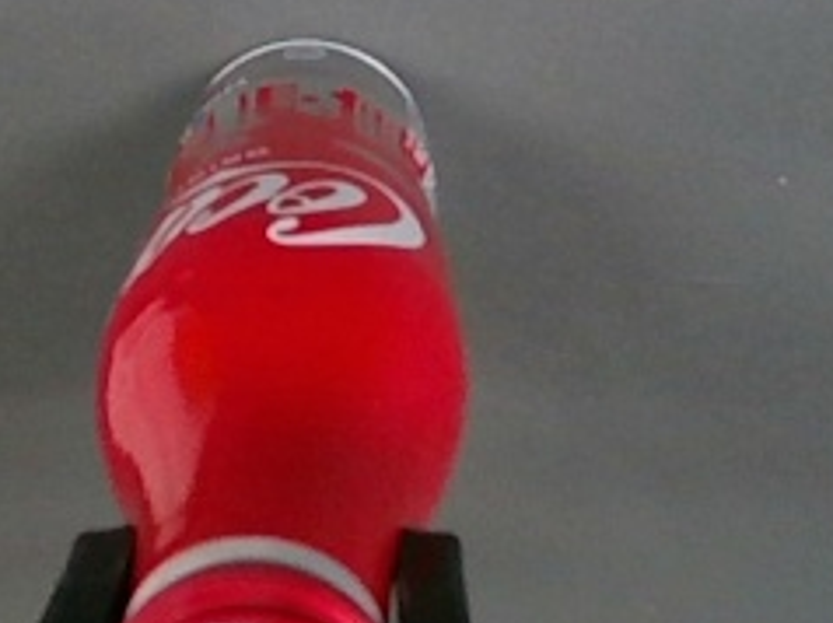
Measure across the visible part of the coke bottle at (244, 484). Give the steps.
True size ~ 4.1 cm
Edges: (113, 484), (446, 484)
Size in pixels = 446 - 113 = 333 px
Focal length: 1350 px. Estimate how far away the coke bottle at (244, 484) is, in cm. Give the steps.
Distance from the camera = focal length * true size / size in pixels = 1350 * 4.1 / 333 = 16.6 cm
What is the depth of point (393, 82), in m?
0.270
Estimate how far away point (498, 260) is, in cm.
28.7
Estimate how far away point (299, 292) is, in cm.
17.6
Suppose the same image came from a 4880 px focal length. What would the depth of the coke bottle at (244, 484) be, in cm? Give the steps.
Distance from the camera = focal length * true size / size in pixels = 4880 * 4.1 / 333 = 60.1 cm
